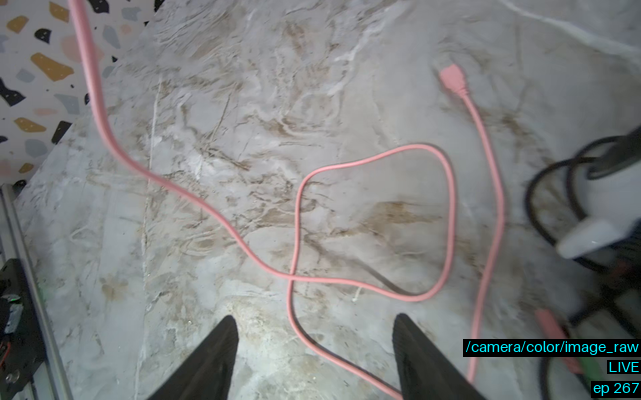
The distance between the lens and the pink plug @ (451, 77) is 22.1 centimetres.
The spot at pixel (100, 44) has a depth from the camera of 48.2 centimetres.
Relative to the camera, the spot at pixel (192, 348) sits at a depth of 23.5 centimetres.
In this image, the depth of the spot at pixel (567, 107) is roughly 18.7 centimetres.
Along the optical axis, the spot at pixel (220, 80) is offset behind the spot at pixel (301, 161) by 8.5 centimetres.
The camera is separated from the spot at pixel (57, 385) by 28.0 centimetres.
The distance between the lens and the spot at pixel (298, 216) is 23.7 centimetres.
